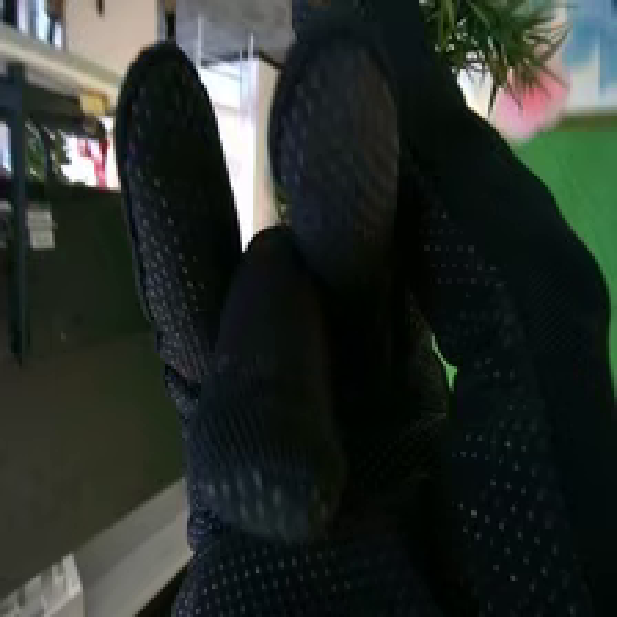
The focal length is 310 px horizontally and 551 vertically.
Query: Estimate how far from the lens point (119,464) is.
Result: about 62.2 cm
Query: Seen from the camera, which is farther off, point (161,420) or point (97,103)?
Result: point (161,420)
Query: For this image, determine the depth of point (84,425).
Result: about 56.3 cm
Query: What depth would a depth sensor at the camera report for point (95,406)?
Result: about 57.5 cm
Query: Point (117,513) is less than 30 cm from camera, true? Return a boolean.
Result: false
